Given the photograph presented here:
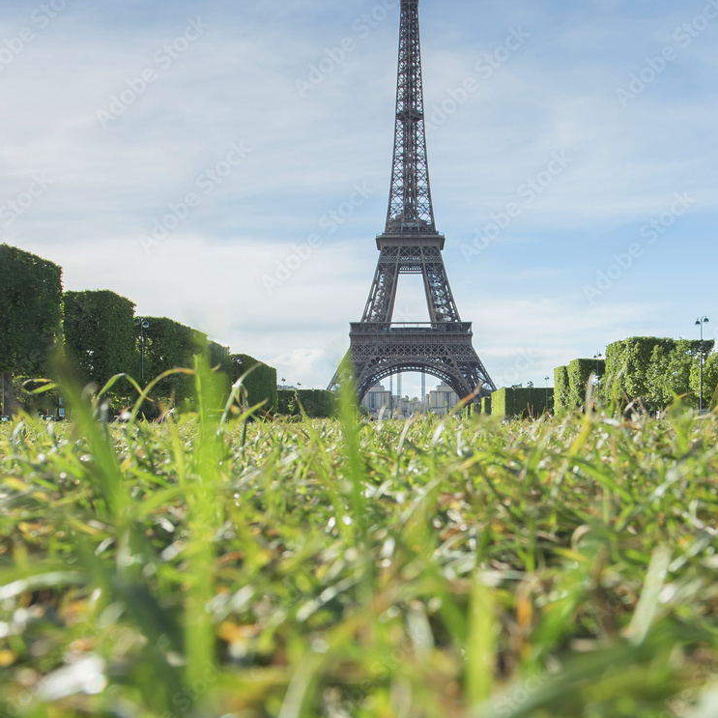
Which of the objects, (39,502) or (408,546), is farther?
(39,502)

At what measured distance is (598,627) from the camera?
98 centimetres

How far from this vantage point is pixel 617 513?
1521mm

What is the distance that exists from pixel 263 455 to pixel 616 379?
1.30m

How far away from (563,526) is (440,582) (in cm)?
70

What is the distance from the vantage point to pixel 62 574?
1013mm

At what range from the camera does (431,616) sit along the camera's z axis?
1.04m

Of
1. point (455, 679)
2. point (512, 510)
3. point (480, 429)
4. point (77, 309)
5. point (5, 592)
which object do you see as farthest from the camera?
point (77, 309)

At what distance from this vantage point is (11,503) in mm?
1503

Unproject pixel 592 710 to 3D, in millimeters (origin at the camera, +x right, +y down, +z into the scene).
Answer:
(247, 372, 692)

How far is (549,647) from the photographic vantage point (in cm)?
87

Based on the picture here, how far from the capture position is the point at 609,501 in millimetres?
1428

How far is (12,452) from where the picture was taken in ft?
8.60

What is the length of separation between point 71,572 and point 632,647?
2.65 ft

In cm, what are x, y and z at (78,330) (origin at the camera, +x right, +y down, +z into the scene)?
(-1436, -138, 3664)

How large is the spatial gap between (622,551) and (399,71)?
60.5 metres

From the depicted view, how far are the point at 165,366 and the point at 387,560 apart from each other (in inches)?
1599

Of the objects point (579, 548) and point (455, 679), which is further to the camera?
point (579, 548)

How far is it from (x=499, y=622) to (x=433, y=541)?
1.13 ft

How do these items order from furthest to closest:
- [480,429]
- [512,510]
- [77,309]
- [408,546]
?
1. [77,309]
2. [480,429]
3. [512,510]
4. [408,546]

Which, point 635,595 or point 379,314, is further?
point 379,314

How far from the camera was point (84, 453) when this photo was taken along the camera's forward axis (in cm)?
220

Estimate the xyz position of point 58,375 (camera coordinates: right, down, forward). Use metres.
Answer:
(-0.48, 0.03, 1.14)
